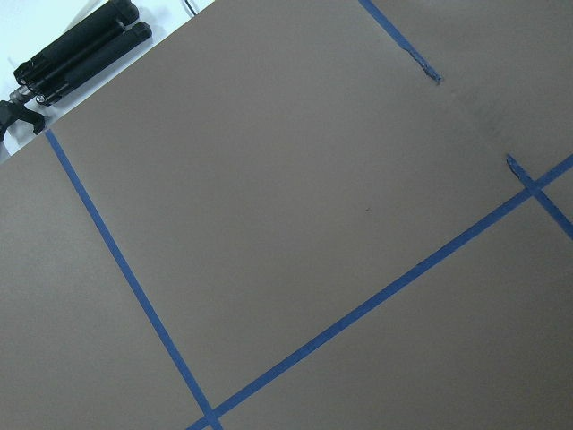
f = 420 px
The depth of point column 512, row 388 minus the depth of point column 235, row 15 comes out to -11.3cm.
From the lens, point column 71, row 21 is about 64.8cm away.
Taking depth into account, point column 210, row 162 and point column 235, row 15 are 18.5cm apart.
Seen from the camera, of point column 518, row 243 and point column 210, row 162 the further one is point column 210, row 162.
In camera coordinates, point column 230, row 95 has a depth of 48.8cm.
